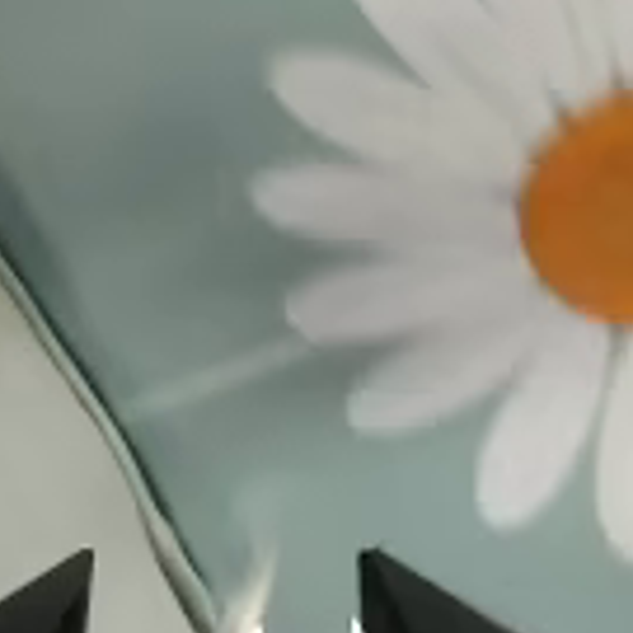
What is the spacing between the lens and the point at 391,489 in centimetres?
20.4

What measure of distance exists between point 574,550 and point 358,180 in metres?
0.08

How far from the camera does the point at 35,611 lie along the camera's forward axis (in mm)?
157

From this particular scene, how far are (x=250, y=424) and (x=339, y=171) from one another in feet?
0.18

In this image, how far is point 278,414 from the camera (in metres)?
0.20

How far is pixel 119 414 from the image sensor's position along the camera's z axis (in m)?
0.22

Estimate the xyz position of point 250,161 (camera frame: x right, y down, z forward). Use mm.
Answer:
(-11, -26, 184)

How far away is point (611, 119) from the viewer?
0.16 meters

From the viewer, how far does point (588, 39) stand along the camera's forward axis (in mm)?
160

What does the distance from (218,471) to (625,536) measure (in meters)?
0.08

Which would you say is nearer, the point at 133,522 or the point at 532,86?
the point at 532,86

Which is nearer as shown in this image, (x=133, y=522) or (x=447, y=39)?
(x=447, y=39)

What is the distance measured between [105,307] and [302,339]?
40 mm

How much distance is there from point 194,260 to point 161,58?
0.119 feet

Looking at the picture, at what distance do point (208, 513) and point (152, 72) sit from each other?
91mm

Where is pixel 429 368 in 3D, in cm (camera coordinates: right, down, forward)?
(2.0, 0.9, 19.0)

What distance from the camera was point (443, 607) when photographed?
16.6 cm

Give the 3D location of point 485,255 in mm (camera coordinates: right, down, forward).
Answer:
(27, -10, 178)

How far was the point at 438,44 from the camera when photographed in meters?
0.17

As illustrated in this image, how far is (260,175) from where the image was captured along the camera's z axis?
184 mm
